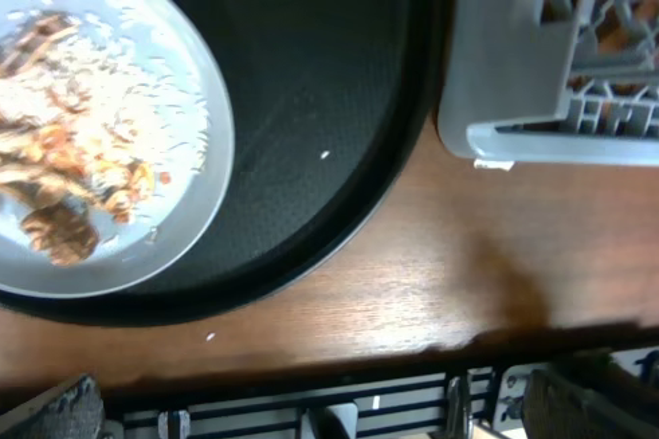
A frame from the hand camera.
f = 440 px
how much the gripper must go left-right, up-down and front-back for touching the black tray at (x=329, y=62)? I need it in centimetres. 0.9 cm to the right, 5.3 cm up, 22.8 cm forward
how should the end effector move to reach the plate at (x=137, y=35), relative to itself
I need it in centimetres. 9.7 cm to the left, 7.0 cm up, 19.1 cm forward
